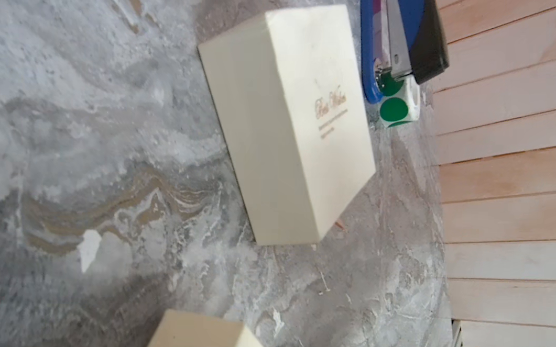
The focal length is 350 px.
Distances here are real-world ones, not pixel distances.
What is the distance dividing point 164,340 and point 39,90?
8.4cm

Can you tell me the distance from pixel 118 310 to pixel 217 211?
6.2cm

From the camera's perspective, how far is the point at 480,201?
67.9 cm

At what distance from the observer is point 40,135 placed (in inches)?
3.78

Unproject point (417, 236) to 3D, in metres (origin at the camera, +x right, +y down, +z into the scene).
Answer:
(0.171, 0.078, 0.475)

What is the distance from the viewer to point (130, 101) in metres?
0.126

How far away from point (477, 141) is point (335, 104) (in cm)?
56.7

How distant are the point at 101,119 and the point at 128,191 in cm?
2.4

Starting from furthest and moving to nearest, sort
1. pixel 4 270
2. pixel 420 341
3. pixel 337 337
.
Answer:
pixel 420 341, pixel 337 337, pixel 4 270

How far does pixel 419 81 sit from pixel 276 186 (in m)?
0.221

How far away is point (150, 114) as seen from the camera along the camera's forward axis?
133 mm

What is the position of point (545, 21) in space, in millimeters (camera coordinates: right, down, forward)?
(377, -198, 627)

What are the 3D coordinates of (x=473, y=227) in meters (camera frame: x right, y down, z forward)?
(0.337, 0.096, 0.686)

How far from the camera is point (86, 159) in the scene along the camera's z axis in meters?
0.107

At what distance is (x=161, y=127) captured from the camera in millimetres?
137

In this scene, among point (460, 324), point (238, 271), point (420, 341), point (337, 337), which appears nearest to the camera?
point (238, 271)

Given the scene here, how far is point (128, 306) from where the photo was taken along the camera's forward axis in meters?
0.111

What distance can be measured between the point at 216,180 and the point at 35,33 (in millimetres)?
84

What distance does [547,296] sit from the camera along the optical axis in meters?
0.648

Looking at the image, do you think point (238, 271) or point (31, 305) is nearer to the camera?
point (31, 305)

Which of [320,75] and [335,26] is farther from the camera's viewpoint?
[335,26]

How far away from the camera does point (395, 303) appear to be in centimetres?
37.3

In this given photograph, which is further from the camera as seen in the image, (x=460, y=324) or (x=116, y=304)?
(x=460, y=324)
